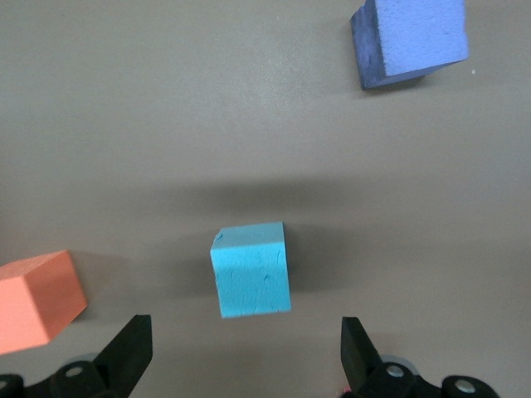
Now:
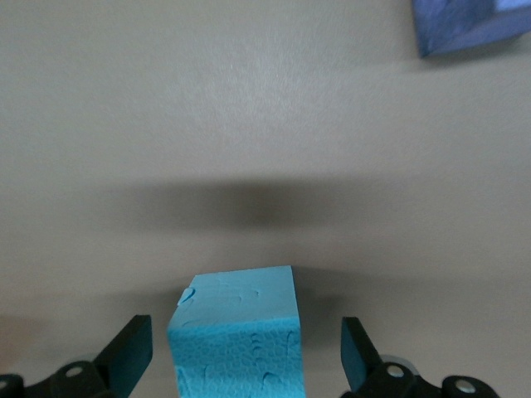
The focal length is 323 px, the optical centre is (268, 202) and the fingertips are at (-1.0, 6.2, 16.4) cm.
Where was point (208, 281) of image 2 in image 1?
[230, 230]
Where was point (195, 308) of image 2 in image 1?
[224, 241]
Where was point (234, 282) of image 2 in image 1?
[246, 230]
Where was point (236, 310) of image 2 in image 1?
[248, 241]
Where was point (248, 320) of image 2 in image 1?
[255, 245]
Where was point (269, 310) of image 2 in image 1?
[267, 240]
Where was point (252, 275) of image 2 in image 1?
[257, 227]
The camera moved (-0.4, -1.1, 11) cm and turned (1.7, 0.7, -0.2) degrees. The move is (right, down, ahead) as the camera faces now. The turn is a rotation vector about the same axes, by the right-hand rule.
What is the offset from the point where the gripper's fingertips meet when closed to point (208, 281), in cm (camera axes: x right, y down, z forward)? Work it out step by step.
In image 1: (230, 230)
Lens distortion: small
Without the rotation = (230, 230) rotated by (-1.7, -0.7, 0.2) degrees = (226, 240)
Shift in y = 240 - 281 = -41 px
Pixels from centre = 240 - 202 = 38 px
Depth = (focal length * move down - pixels from centre * move ahead) / shift = (323 * (-1.1) - 38 * 11) / (-41) = (-355.3 - 418) / (-41) = -773.3 / (-41) = 18.9 cm
Right of the camera = (x - centre x) * depth / focal length = (208 - 268) * 18.9 / 323 = -3.5 cm
Down from the camera = (y - centre y) * depth / focal length = (281 - 202) * 18.9 / 323 = 4.6 cm
From the fingertips = (right, down, depth) - fingertips = (-3.5, 4.6, 18.9) - (-1.0, 6.2, 16.4) = (-2.5, -1.6, 2.5) cm
If I closed now, would that point be between the fingertips? no
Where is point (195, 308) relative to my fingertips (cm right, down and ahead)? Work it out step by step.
In image 1: (224, 241)
Lens distortion: small
Without the rotation = (224, 241) rotated by (-1.7, -0.7, 0.2) degrees = (220, 251)
Shift in y = 251 - 308 = -57 px
Pixels from centre = 251 - 202 = 49 px
Depth = (focal length * move down - pixels from centre * move ahead) / shift = (323 * (-1.1) - 49 * 11) / (-57) = (-355.3 - 539) / (-57) = -894.3 / (-57) = 15.7 cm
Right of the camera = (x - centre x) * depth / focal length = (195 - 268) * 15.7 / 323 = -3.5 cm
Down from the camera = (y - centre y) * depth / focal length = (308 - 202) * 15.7 / 323 = 5.2 cm
From the fingertips = (right, down, depth) - fingertips = (-3.5, 5.2, 15.7) - (-1.0, 6.2, 16.4) = (-2.5, -1.0, -0.7) cm
If I closed now, would that point be between the fingertips? maybe
